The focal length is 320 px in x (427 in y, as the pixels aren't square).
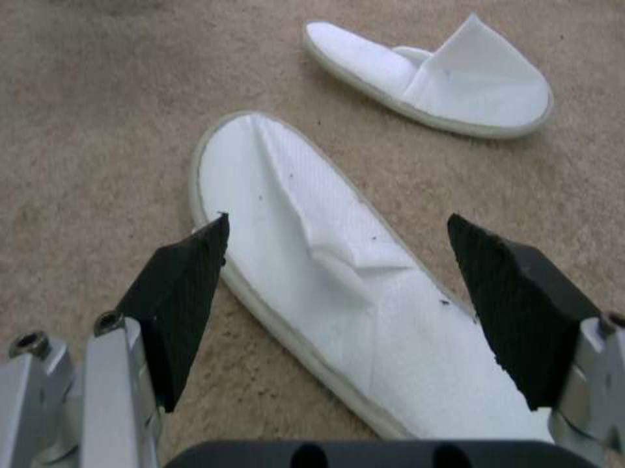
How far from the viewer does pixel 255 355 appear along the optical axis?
6.44 inches

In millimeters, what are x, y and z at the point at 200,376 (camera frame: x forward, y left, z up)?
(155, 57, -54)

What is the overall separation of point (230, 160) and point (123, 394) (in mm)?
147

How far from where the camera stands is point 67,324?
15.9 cm

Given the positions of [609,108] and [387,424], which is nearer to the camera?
[387,424]

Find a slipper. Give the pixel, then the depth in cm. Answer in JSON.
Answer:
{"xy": [339, 286], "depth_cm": 16.4}

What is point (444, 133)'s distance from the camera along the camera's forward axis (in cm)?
28.5

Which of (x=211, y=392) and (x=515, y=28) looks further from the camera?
(x=515, y=28)

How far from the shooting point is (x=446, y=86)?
28.7 centimetres

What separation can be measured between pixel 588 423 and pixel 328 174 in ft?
0.51

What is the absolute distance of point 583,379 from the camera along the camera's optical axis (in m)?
0.07

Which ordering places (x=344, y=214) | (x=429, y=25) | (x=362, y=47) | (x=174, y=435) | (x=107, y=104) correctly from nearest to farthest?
(x=174, y=435)
(x=344, y=214)
(x=107, y=104)
(x=362, y=47)
(x=429, y=25)

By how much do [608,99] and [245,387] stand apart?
46.1 centimetres

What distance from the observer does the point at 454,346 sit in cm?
15.8

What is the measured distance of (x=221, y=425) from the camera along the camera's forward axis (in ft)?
0.48

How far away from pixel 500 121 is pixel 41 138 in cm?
37.3

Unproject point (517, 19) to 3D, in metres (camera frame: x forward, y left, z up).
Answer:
(0.444, -0.290, 0.230)

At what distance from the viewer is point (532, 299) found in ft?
0.28
